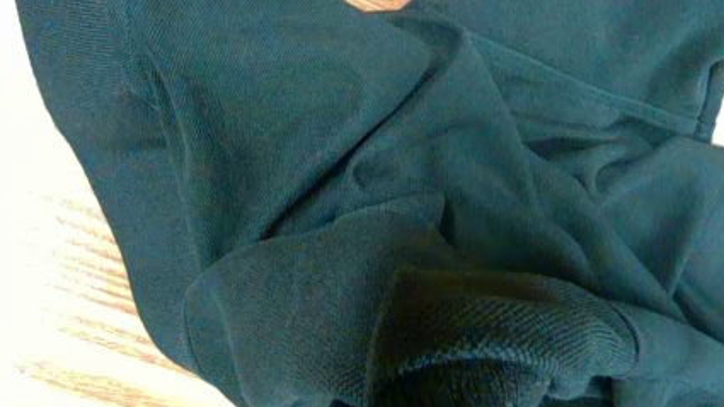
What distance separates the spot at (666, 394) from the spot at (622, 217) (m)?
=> 0.101 m.
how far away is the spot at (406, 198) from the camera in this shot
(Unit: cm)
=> 20.5 cm.
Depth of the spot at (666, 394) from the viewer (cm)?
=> 27.2 cm.
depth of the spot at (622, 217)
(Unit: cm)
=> 24.7 cm.
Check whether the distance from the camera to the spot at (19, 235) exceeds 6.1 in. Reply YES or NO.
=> YES.
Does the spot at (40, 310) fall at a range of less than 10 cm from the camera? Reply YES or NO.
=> NO.
